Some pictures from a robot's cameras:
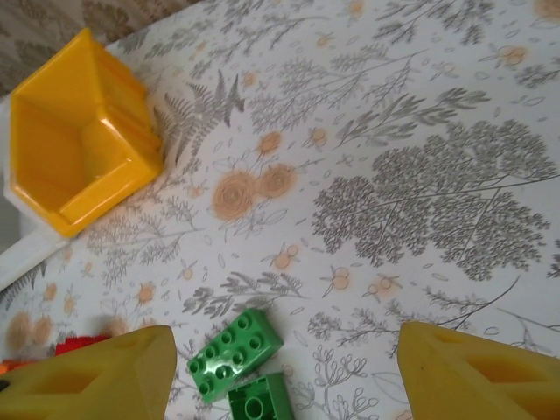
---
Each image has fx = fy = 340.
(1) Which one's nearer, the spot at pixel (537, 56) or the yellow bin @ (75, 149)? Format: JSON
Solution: {"estimate": "spot at pixel (537, 56)"}
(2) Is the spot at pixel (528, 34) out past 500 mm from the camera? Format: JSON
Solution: {"estimate": false}
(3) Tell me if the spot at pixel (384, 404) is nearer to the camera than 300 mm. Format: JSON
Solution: {"estimate": true}
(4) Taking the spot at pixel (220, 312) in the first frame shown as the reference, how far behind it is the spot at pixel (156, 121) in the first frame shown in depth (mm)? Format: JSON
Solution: {"estimate_mm": 109}
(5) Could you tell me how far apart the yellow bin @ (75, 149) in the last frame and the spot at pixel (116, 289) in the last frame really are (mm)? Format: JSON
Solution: {"estimate_mm": 188}
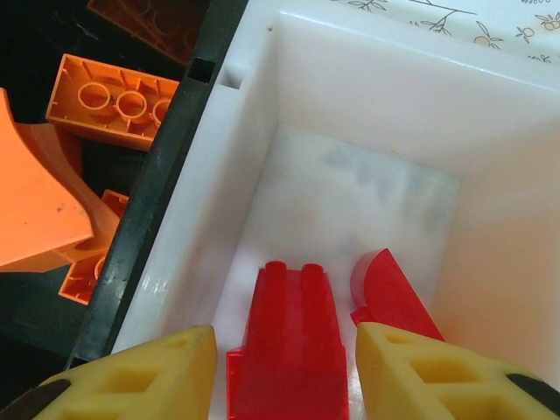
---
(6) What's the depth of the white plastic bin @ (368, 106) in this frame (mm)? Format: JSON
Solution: {"estimate_mm": 142}
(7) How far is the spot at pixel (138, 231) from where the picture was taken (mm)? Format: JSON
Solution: {"estimate_mm": 92}
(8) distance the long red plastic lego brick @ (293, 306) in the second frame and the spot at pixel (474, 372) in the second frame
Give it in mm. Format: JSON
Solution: {"estimate_mm": 59}
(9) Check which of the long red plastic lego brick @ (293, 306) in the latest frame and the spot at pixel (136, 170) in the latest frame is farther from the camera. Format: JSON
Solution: {"estimate": "spot at pixel (136, 170) in the latest frame"}
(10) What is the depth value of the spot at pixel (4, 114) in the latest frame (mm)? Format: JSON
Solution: {"estimate_mm": 120}
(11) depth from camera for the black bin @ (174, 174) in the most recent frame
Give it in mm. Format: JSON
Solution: {"estimate_mm": 95}
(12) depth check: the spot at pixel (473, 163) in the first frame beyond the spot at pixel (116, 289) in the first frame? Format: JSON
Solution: {"estimate": false}
